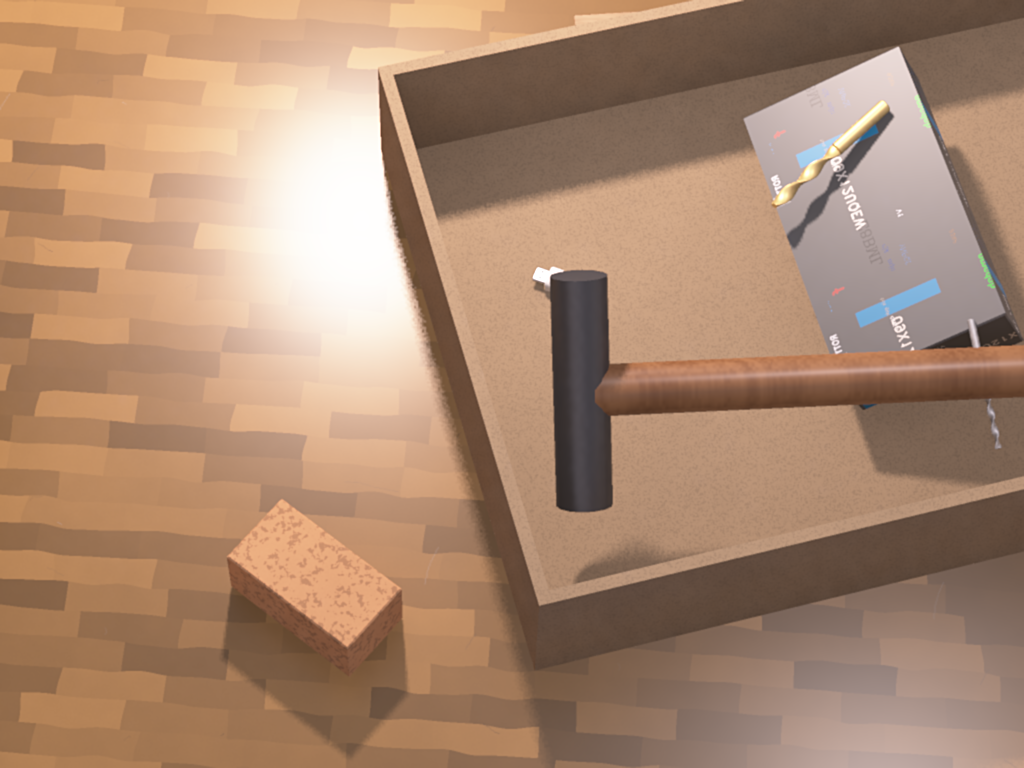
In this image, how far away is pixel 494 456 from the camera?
1.350 m

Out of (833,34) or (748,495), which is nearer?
(748,495)

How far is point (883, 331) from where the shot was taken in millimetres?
1416

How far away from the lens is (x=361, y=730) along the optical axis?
1366 mm

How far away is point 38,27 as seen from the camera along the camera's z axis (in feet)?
5.084

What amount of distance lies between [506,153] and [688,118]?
0.097m

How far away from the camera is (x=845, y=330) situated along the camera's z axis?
142.4cm

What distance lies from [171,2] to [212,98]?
0.215 feet

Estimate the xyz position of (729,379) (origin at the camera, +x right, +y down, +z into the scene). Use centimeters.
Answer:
(10.1, -0.2, 136.2)

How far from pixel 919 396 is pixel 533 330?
0.673 ft

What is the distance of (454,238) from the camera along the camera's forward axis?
4.886 ft

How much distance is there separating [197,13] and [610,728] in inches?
17.93

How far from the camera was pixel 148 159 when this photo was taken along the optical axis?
4.960 feet

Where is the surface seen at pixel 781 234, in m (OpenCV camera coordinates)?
(0.137, -0.076, 1.494)

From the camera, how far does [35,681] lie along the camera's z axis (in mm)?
1374

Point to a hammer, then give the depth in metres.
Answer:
[725, 384], 1.361 metres
